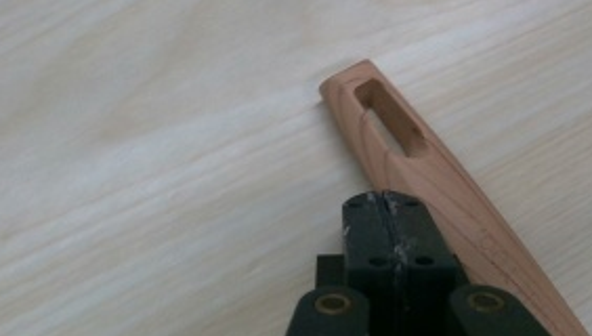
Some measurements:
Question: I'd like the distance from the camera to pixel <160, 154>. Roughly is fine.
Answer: 12 cm

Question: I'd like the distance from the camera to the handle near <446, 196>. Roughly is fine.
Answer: 9 cm

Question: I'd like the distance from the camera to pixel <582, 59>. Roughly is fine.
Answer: 12 cm

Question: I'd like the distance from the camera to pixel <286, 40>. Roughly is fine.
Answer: 12 cm

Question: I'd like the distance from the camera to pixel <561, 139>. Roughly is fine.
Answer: 12 cm

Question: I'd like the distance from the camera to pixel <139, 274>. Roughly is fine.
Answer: 11 cm

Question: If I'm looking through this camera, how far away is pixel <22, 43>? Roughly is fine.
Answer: 12 cm

